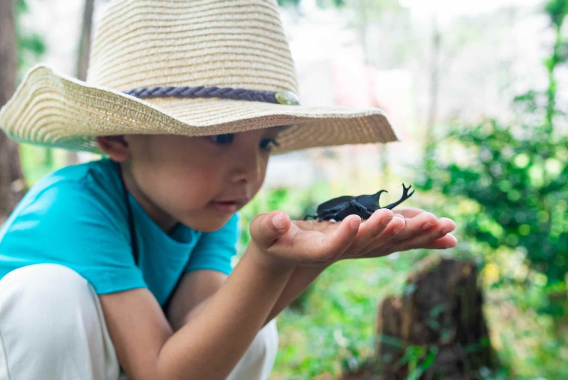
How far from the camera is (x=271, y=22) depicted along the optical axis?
1306 millimetres

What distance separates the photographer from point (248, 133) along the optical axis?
1183 mm

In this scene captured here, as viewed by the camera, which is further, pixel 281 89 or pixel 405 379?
pixel 405 379

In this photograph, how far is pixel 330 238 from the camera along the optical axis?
0.82 metres

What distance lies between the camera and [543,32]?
445 cm

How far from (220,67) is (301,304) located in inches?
105

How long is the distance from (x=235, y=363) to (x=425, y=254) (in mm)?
1427

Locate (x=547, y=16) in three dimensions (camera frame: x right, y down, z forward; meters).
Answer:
(1.89, -1.24, 4.48)

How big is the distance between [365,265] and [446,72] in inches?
371

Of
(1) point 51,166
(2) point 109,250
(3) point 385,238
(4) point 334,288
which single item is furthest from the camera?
(1) point 51,166

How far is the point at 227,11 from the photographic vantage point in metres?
1.24

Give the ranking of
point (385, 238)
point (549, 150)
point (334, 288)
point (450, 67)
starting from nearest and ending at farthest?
point (385, 238) < point (549, 150) < point (334, 288) < point (450, 67)

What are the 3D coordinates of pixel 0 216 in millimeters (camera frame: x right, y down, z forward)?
(-2224, 209, 4382)

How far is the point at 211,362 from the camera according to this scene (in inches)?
39.5

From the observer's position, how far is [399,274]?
278 cm

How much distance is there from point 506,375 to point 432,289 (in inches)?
16.9

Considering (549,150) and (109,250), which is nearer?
(109,250)

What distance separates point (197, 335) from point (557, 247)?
2.47 m

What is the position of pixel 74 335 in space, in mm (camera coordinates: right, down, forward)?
(-362, 251, 971)

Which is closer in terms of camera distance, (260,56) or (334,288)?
(260,56)

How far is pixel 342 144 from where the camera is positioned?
5.14 feet

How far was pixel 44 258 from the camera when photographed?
42.5 inches

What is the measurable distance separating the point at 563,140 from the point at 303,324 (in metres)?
1.66
